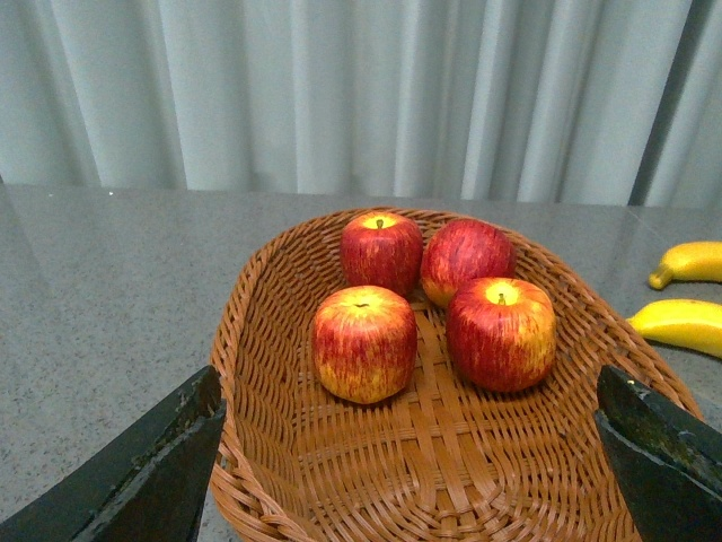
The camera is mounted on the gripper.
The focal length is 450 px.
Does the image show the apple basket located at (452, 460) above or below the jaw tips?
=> Below.
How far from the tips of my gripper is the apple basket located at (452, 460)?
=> 17.2 cm.
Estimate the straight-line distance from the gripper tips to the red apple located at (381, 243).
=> 24.1 cm.
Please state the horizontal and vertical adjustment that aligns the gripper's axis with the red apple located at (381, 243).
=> Right 0.7 cm, down 7.7 cm.
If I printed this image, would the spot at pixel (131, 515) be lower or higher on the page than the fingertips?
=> Lower.
